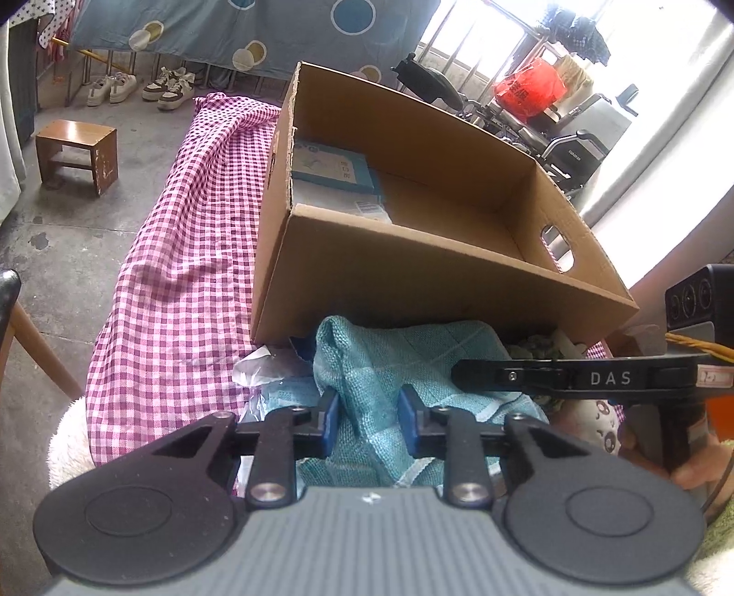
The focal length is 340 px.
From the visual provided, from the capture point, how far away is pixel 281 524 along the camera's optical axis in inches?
2.04

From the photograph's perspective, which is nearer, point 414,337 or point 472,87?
point 414,337

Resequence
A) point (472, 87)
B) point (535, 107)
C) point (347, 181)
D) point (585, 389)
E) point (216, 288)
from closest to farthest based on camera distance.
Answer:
point (585, 389), point (216, 288), point (347, 181), point (535, 107), point (472, 87)

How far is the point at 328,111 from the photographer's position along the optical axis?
359 mm

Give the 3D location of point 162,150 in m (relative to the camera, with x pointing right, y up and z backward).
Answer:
(-0.775, 0.609, -1.002)

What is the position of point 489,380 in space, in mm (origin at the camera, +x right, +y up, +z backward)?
(65, -37, -176)

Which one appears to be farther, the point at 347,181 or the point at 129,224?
the point at 129,224

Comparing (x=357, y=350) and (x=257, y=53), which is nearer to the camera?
(x=357, y=350)

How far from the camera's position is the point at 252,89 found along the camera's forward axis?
146.8cm

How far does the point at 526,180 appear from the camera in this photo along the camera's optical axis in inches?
18.76

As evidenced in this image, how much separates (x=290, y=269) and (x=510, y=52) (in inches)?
82.59

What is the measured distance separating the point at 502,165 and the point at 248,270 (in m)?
0.403

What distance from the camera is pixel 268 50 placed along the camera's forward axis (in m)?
1.257

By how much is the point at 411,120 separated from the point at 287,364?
1.128 feet

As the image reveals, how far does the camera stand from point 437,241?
180mm

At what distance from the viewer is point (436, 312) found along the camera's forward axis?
231mm

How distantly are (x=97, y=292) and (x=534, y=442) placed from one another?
913 millimetres

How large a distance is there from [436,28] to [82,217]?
1794mm

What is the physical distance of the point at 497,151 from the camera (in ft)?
1.435

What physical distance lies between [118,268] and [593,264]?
990 millimetres

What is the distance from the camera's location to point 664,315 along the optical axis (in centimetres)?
110.4

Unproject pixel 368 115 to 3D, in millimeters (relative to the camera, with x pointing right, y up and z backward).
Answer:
(-2, 243, -371)

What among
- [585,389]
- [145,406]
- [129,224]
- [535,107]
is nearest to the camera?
[585,389]
